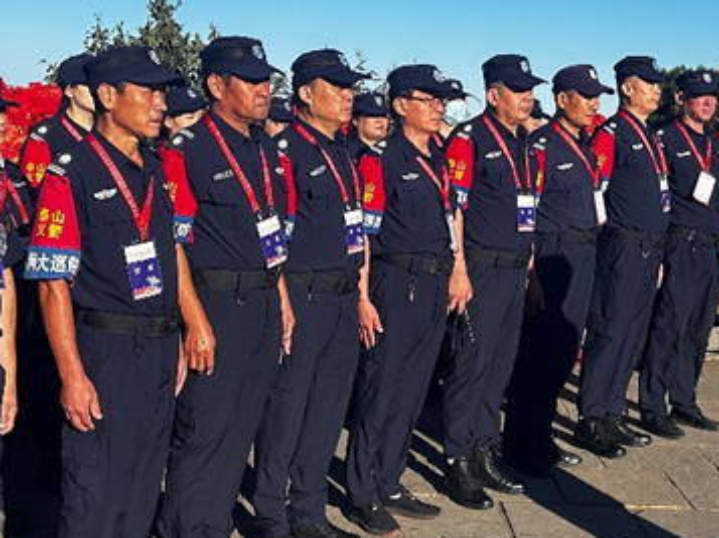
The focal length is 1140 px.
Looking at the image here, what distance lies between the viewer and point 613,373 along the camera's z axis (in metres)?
7.54

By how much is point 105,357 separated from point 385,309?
2158 millimetres

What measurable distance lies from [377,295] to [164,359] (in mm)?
1991

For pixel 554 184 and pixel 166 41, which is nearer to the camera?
pixel 554 184

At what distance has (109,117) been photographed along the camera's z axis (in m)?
4.28

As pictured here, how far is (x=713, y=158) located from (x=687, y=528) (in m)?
2.93

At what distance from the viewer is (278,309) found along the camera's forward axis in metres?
5.01

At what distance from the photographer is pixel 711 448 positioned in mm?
7629

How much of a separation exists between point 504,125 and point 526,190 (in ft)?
1.38

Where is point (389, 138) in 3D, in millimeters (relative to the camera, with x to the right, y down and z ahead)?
(168, -722, 6275)

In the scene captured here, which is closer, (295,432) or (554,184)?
(295,432)

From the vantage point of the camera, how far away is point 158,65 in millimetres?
4230

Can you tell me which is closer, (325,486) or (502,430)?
(325,486)

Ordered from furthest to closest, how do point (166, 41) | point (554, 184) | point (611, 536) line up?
point (166, 41)
point (554, 184)
point (611, 536)

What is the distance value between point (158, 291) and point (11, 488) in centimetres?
279

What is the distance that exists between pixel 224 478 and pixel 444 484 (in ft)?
6.42

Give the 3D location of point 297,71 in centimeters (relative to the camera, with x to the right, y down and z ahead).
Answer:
(-30, -96, 553)

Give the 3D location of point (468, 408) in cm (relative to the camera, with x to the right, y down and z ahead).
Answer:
(62, 79, 648)

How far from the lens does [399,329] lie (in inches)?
238

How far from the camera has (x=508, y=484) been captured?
6.63 m

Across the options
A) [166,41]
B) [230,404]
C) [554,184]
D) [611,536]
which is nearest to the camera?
[230,404]

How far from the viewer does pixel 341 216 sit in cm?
540

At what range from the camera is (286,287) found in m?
5.34
